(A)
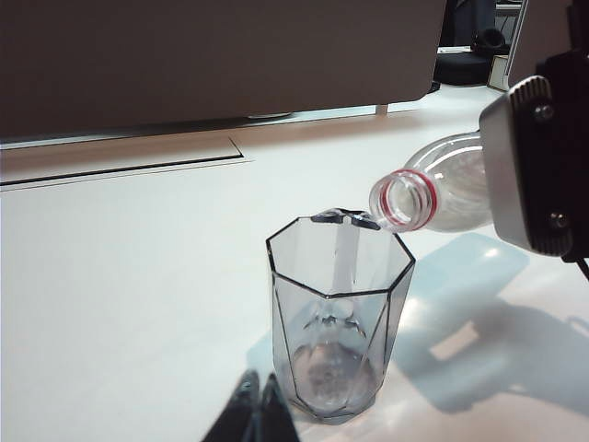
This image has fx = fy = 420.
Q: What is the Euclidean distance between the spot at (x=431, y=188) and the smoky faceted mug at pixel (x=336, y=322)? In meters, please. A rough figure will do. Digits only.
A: 0.08
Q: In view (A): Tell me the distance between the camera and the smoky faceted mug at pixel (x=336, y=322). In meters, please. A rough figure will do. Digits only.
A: 0.21
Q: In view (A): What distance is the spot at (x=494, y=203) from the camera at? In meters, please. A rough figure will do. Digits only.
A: 0.21
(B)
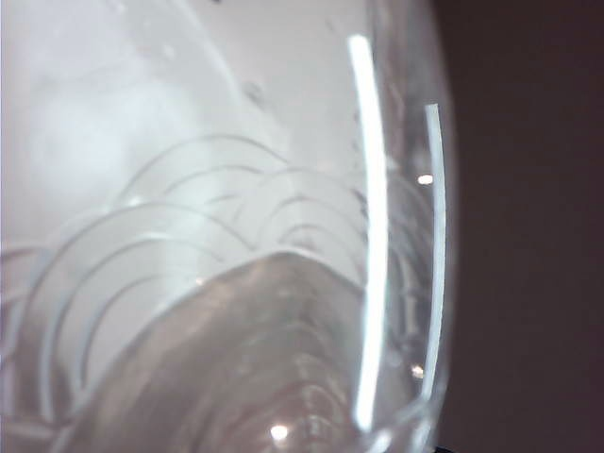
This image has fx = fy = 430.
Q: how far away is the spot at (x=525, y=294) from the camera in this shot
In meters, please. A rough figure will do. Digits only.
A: 0.49
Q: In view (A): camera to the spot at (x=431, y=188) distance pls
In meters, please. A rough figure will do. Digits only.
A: 0.22
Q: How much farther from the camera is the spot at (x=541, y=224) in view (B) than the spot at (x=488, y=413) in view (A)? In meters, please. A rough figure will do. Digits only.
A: 0.21
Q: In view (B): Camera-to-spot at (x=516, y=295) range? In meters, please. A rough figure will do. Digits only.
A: 0.49
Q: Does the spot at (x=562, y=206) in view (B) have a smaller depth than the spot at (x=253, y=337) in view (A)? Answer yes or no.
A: No.
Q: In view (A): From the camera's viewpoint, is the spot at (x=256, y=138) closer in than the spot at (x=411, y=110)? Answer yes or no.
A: Yes.
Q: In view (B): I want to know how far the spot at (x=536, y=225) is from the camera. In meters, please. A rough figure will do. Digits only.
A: 0.47
